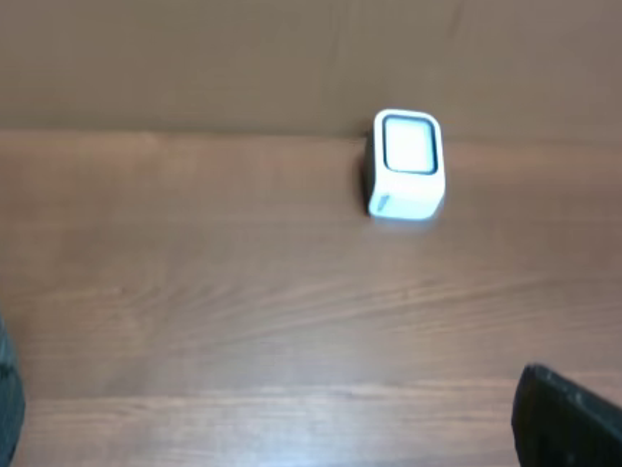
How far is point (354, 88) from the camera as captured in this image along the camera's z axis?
0.66 meters

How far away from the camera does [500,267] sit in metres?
0.62

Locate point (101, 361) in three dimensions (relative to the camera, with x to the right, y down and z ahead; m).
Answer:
(-0.211, 0.129, 0.450)

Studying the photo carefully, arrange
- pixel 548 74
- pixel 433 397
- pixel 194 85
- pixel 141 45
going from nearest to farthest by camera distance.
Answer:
1. pixel 433 397
2. pixel 141 45
3. pixel 194 85
4. pixel 548 74

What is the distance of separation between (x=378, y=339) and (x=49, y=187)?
0.44 metres

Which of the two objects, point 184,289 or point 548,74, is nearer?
point 184,289

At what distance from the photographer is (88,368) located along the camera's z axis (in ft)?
1.45

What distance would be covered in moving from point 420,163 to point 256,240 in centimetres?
23.0

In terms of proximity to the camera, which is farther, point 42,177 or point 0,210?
point 42,177

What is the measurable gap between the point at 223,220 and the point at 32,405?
0.944 feet

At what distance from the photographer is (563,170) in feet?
2.51

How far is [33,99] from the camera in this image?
0.60 meters

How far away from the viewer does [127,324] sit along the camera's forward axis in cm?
47.8

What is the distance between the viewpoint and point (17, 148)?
586 mm

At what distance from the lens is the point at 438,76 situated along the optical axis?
666mm

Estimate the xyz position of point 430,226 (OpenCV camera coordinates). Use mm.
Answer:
(157, -10, 643)

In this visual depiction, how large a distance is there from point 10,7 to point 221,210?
1.120 feet

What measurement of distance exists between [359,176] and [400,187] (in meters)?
0.09

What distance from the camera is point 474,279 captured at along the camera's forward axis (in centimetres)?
60.4

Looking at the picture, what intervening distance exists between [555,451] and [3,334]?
1.281ft

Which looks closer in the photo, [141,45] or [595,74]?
[141,45]

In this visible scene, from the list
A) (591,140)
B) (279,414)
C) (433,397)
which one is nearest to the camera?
(279,414)

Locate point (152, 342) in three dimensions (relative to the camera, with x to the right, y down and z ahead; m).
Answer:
(-0.164, 0.114, 0.472)
